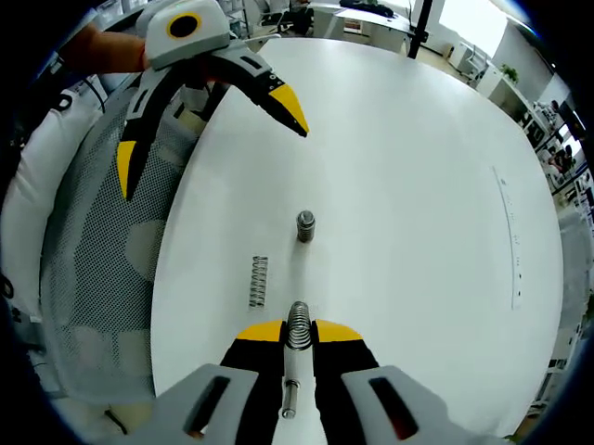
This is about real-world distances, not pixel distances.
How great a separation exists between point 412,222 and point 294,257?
150mm

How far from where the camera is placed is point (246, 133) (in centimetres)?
25.8

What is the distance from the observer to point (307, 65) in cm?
32.5

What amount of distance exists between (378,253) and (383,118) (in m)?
0.229

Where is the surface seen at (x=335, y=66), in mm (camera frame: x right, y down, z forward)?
(80, -374, 325)

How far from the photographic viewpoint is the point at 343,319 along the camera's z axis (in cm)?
18.5

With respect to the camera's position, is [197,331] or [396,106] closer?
[197,331]

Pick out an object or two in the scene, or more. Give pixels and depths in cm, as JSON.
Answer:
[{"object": "loose spring", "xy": [260, 280], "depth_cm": 19.6}]

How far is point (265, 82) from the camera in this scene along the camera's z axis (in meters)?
0.128

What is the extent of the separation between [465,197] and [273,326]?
1.057 ft

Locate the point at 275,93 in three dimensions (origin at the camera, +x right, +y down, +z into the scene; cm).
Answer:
(-2.0, -11.1, 12.9)

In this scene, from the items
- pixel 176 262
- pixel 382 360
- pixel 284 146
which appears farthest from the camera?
pixel 284 146

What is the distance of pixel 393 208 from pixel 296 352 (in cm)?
20.0

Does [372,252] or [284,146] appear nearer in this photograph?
[372,252]

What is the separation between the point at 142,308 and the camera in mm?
193

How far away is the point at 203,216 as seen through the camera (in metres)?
0.220

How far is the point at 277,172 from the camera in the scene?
0.236m

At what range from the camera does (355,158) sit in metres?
0.241
